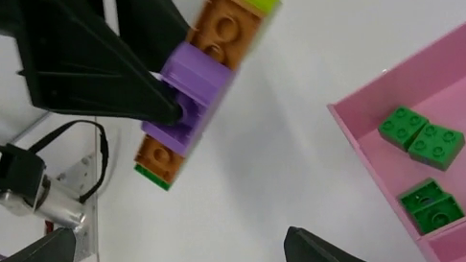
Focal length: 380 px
A mislabeled point sits on the purple lego at (191, 72) although it was supposed to mark the green brick at (404, 125). Is the mistake an offset to the right or left?
=> left
Suppose the lens is sharp at the distance of the brown lego at (227, 25). Is the green brick at (404, 125) blurry from being in front of the focus or behind the focus?
=> behind the focus
To crop this photo so the brown lego at (227, 25) stays in but the green brick at (404, 125) is cut off, which side should I trim from, left or right?
=> right
Would the green brick at (404, 125) need a longer hook than the brown lego at (227, 25) to pull it in to the camera?
=> yes
